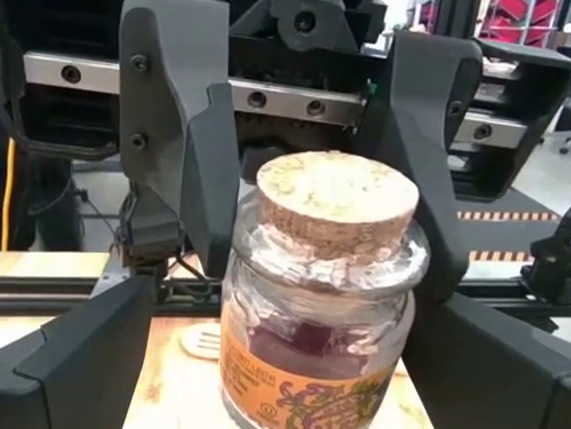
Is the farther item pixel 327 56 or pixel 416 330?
pixel 327 56

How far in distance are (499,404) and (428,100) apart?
0.082 metres

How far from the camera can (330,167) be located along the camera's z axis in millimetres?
88

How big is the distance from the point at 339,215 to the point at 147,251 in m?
0.557

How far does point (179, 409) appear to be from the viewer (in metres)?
0.466

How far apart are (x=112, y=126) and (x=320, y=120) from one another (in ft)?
0.243

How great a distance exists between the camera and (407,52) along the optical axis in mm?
127

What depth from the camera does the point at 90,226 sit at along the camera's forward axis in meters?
2.450

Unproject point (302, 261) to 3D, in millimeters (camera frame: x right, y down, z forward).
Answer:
(3, 8, 74)

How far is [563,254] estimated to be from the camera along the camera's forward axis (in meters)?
0.738

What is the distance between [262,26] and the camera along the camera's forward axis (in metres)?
0.140

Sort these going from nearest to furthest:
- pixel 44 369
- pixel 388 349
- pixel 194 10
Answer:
pixel 44 369 → pixel 388 349 → pixel 194 10

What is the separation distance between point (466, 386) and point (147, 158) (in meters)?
0.104

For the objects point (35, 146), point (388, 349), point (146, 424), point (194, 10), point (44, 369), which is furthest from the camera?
point (146, 424)

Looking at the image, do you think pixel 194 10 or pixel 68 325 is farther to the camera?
pixel 194 10

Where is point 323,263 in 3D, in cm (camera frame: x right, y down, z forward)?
(0.6, 0.8, 7.4)

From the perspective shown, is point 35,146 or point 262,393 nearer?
point 262,393

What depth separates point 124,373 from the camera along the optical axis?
85 mm

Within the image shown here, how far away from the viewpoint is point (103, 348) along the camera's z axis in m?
0.075

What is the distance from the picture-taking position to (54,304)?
1.900 ft

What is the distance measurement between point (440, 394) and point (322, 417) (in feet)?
0.077

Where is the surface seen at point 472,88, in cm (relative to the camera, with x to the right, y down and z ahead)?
(5.6, -3.8, 13.8)

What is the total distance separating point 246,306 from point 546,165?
514.1 cm
